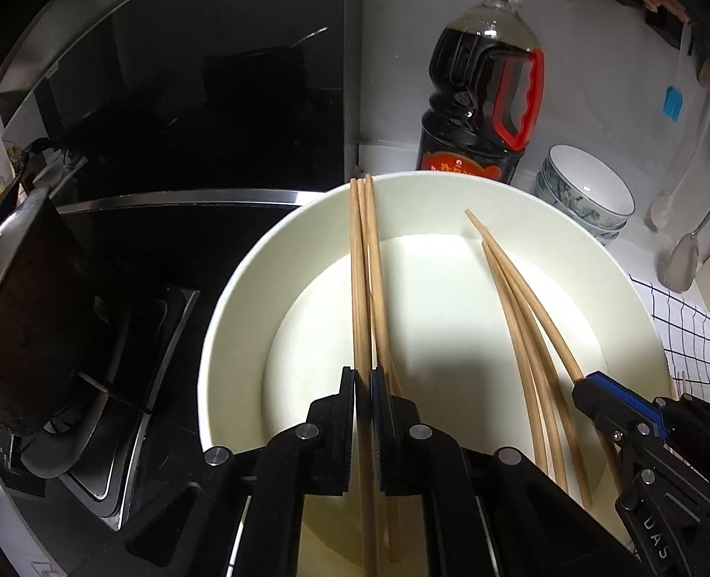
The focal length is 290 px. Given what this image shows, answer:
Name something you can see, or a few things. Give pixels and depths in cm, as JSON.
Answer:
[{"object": "cream bowl", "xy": [230, 317], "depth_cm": 13.5}]

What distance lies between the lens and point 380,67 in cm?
24.8

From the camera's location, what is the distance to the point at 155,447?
6.07 inches

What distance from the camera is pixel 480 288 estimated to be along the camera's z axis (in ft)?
0.687

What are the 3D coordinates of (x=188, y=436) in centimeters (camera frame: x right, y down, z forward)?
(-12.1, 10.5, 16.3)

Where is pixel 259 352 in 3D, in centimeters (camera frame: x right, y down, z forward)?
(-5.7, 3.8, 16.4)

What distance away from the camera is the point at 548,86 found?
0.682 ft

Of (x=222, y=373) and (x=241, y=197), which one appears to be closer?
(x=222, y=373)

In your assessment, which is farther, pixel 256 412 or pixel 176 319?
pixel 176 319

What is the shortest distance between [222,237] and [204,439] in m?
0.233

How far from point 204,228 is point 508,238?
30.9cm

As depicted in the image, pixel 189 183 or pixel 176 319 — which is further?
pixel 189 183

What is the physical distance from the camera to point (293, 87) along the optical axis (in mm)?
211

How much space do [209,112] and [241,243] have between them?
0.489 feet

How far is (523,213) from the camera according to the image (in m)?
0.205

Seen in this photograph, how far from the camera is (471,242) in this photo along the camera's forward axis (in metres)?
0.236

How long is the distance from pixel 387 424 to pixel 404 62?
0.329 m

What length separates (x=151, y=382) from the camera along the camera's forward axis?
18.1cm
